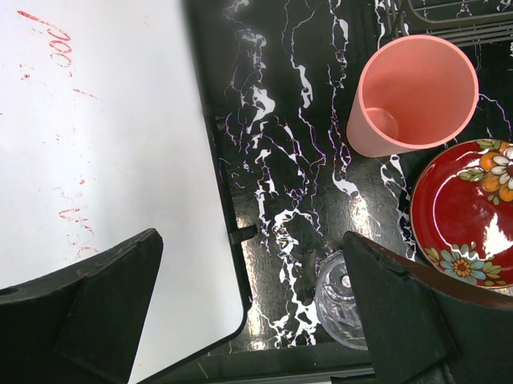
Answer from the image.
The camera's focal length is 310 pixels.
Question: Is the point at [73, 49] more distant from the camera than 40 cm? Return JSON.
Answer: {"result": false}

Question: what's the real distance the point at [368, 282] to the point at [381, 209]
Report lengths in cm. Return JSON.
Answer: {"result_cm": 25.9}

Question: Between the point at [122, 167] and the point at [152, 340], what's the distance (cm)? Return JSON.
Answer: {"result_cm": 15.4}

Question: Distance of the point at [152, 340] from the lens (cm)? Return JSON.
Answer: {"result_cm": 26.7}

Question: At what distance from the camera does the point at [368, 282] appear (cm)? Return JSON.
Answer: {"result_cm": 11.7}

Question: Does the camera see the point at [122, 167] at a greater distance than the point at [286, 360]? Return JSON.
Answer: {"result": false}

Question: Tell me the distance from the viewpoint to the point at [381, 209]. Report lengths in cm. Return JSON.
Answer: {"result_cm": 35.6}

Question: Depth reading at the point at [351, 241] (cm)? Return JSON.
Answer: {"result_cm": 13.8}

